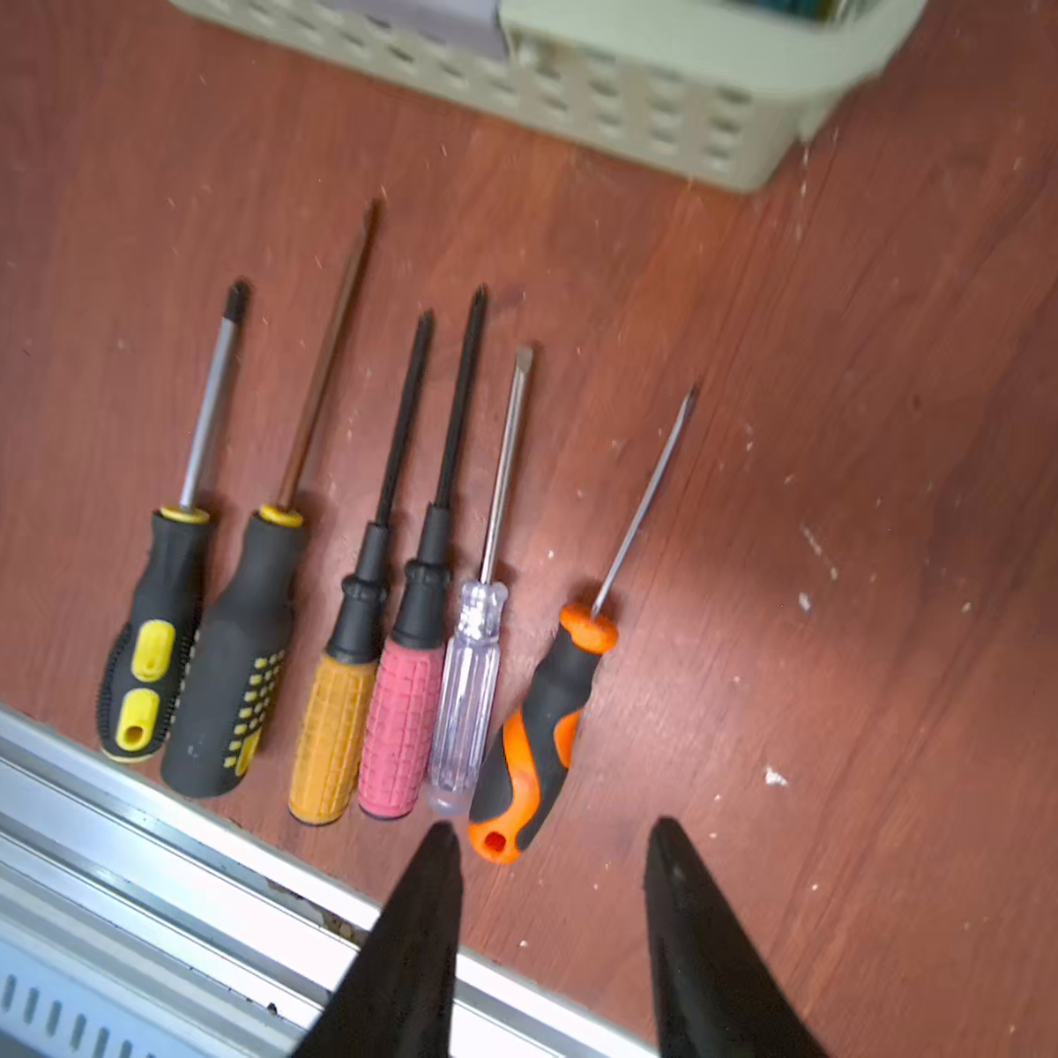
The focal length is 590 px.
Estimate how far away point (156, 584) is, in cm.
19.9
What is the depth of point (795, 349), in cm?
17.8
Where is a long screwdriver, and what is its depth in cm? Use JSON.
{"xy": [525, 769], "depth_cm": 18.2}
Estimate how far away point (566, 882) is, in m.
0.21
